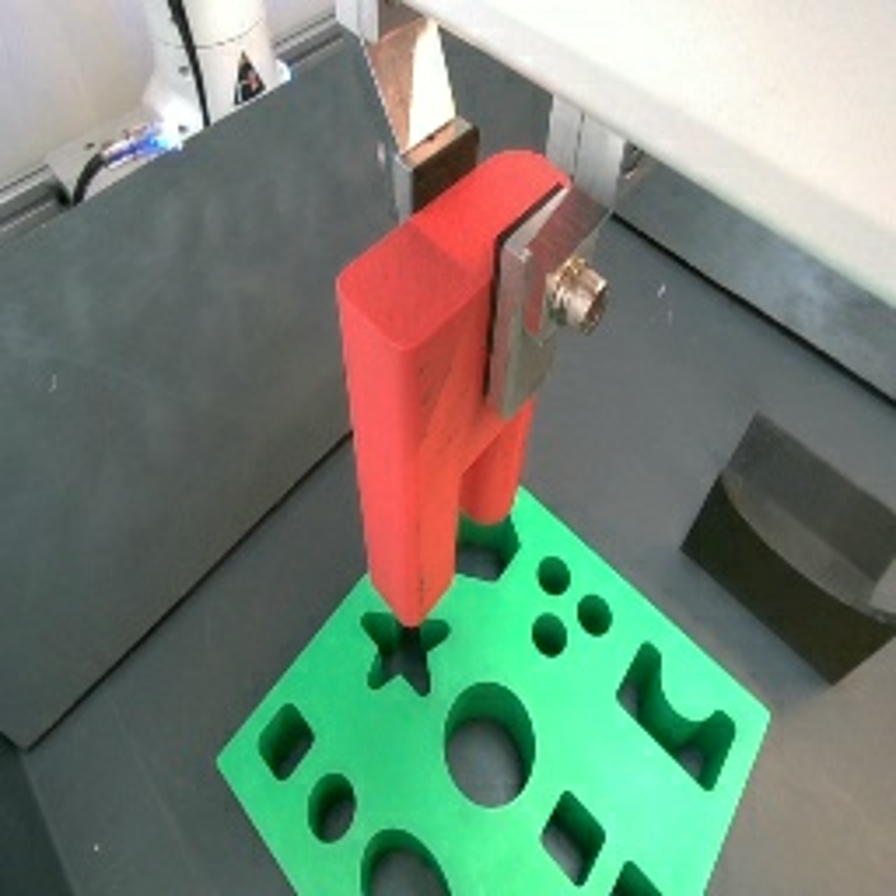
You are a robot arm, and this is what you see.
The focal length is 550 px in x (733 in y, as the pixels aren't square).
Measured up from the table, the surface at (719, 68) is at 0.345 m.
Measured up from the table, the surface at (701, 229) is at 0.028 m.
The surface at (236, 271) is 0.109 m above the table.
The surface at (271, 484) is 0.016 m above the table.
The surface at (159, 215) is 0.149 m above the table.
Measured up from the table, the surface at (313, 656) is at 0.050 m.
